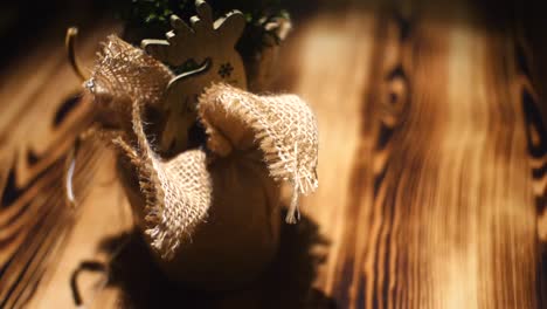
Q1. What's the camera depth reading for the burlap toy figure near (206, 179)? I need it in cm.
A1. 43.1

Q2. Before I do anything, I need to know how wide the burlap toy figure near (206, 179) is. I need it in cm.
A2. 9.5

